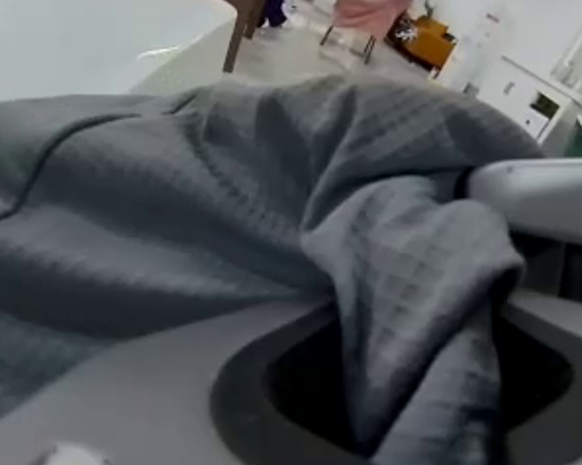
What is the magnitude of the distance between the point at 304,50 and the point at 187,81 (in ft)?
7.081

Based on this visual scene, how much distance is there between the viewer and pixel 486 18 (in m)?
2.126

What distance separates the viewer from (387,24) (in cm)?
220.9

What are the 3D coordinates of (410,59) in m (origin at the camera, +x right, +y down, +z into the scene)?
(1.551, -2.369, 3.371)

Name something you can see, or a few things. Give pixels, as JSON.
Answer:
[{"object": "cloth", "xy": [400, 309]}]

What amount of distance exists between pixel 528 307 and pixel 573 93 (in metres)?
2.300

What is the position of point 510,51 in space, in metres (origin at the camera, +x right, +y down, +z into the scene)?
(2.247, -1.849, 2.111)

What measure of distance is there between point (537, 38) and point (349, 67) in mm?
2012

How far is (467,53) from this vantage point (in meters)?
2.451

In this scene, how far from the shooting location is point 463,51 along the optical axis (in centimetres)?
246.9

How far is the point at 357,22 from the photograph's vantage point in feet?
7.197

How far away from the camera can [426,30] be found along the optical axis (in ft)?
10.077

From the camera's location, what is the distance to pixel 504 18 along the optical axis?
2127 millimetres

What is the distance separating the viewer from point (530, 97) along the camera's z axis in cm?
154.7
